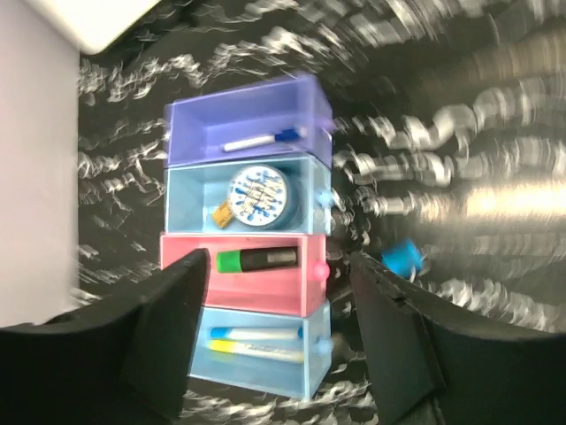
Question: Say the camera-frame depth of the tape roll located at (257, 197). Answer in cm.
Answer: The tape roll located at (257, 197) sits about 33.7 cm away.

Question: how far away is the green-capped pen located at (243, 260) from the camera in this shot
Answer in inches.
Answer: I'd estimate 15.5 in.

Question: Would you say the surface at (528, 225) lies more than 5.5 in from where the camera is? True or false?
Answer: True

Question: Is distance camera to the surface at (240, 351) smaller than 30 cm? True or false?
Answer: False

